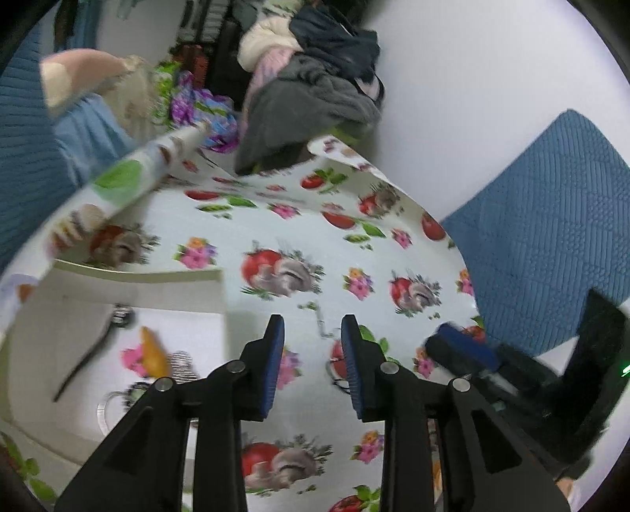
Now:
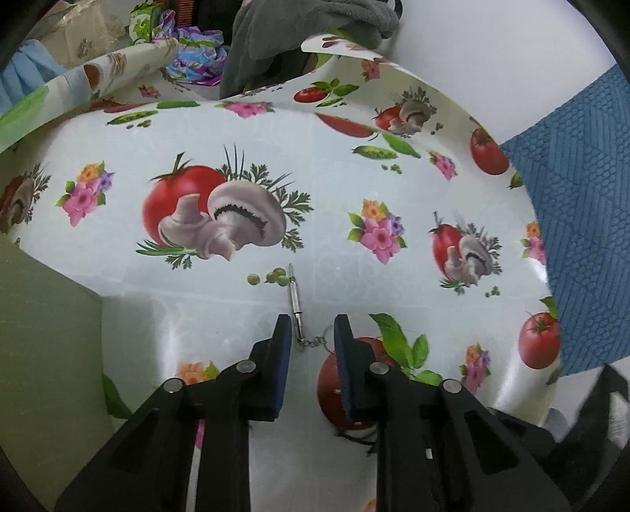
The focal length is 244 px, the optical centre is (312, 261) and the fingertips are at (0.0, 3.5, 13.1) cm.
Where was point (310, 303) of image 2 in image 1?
[326, 318]
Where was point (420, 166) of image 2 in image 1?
[384, 243]
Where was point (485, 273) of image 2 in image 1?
[429, 305]
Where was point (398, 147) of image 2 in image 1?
[371, 232]
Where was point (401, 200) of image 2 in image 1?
[371, 266]
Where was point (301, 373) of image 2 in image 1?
[323, 350]
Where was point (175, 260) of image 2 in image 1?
[263, 296]
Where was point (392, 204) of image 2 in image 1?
[366, 268]
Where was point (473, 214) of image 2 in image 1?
[420, 269]
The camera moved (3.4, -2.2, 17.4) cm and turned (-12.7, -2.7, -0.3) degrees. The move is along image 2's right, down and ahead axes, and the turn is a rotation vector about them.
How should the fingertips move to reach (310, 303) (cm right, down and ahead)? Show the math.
Match in image 1: (326, 318)
Lens distortion: small
With the camera's turn undone = (326, 318) rotated by (12.7, 2.7, 0.3) degrees = (337, 263)
Parallax in y = 263 - 303 = -40 px
Pixels from centre = 263 - 261 = 2 px
Depth = (focal length * move down - pixels from centre * move ahead) / parallax = (244 * (-2.2) - 2 * 17.4) / (-40) = (-536.8 - 34.8) / (-40) = -571.6 / (-40) = 14.3 cm
Right of the camera = (x - centre x) * depth / focal length = (310 - 312) * 14.3 / 244 = -0.1 cm
Down from the camera = (y - centre y) * depth / focal length = (303 - 261) * 14.3 / 244 = 2.5 cm
Offset = (right, down, depth) - fingertips = (-0.1, 2.5, 14.3) - (0.0, 3.5, 13.1) = (-0.1, -1.0, 1.2) cm
Between the fingers? maybe
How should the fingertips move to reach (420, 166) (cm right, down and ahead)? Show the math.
Match in image 1: (384, 243)
Lens distortion: too large to triangulate
Estimated depth: about 23.8 cm
Right of the camera: about 12.0 cm
Down from the camera: about -10.6 cm
Offset = (right, down, depth) - fingertips = (12.0, -10.6, 23.8) - (0.0, 3.5, 13.1) = (12.0, -14.1, 10.7) cm
Between the fingers? no
